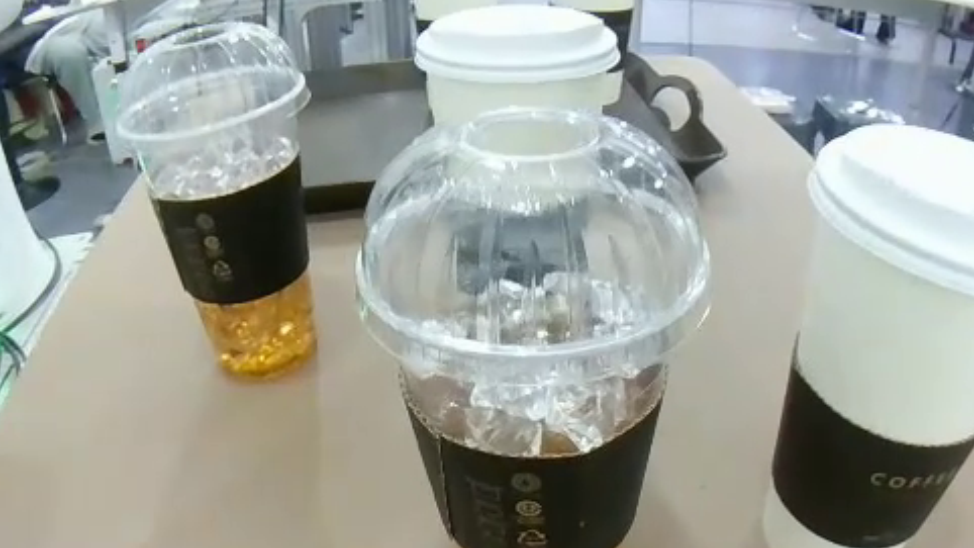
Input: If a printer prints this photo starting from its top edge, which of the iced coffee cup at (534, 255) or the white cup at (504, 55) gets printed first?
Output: the white cup
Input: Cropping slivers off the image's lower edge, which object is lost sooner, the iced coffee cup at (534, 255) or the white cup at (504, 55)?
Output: the iced coffee cup
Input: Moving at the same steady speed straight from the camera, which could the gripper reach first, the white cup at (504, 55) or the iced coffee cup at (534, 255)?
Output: the iced coffee cup
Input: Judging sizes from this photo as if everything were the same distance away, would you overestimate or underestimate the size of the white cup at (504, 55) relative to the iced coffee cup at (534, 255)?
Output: underestimate
